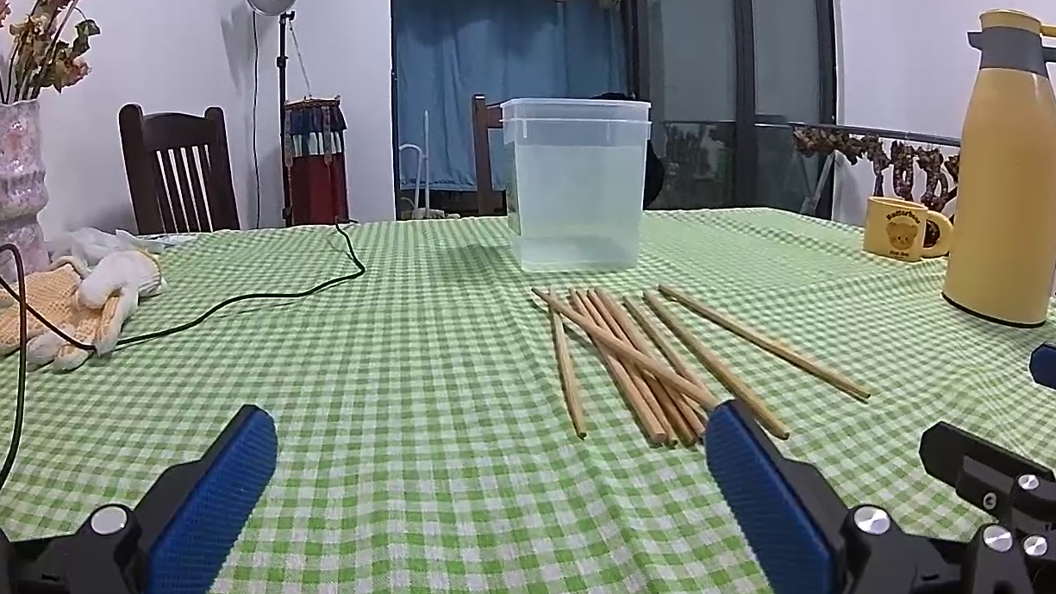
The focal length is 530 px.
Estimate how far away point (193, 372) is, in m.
0.308
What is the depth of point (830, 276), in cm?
48.4
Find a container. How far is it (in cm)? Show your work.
Position in the image: (576, 190)
Edges: (508, 183), (643, 182)
Span in pixels = √((643 − 508)² + (183 − 182)²) = 135 px
Physical span ≈ 14.0 cm
Distance from the camera = focal length × physical span / span in pixels = 530 × 14.0 / 135 = 55.0 cm
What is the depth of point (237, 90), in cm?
173.0
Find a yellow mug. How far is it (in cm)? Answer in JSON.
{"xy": [896, 225], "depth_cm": 53.3}
